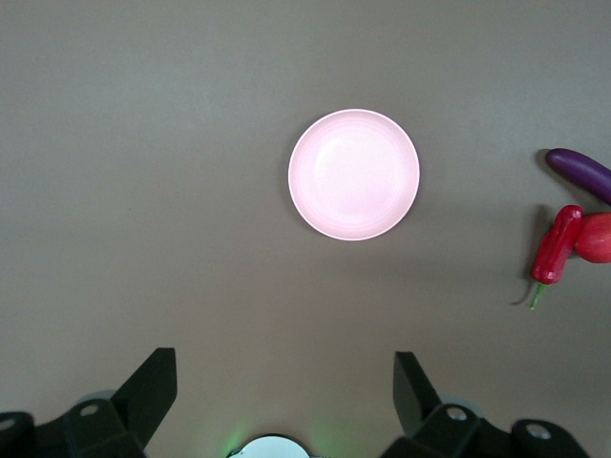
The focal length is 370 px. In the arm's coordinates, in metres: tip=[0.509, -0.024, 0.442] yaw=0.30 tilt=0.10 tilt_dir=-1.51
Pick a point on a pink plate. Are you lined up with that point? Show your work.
Pink plate: at (353, 175)
Spot straight below the gripper: (308, 223)
Offset right in the image ≈ 0.072 m
Offset up in the image ≈ 0.071 m
Image right, in the arm's axes = (cos(yaw), sin(yaw)) = (cos(0.30), sin(0.30)) = (0.955, 0.296)
Image up, in the arm's axes = (-sin(yaw), cos(yaw)) = (-0.296, 0.955)
Move = offset right × image right + offset up × image up = 0.072 × (0.955, 0.296) + 0.071 × (-0.296, 0.955) = (0.048, 0.089) m
Goal = tip + move = (0.509, -0.024) + (0.048, 0.089) = (0.557, 0.065) m
Length of the move = √(0.048² + 0.089²) = 0.101 m
Lined up (within 0.02 m)? 0.101 ≥ 0.02, so no
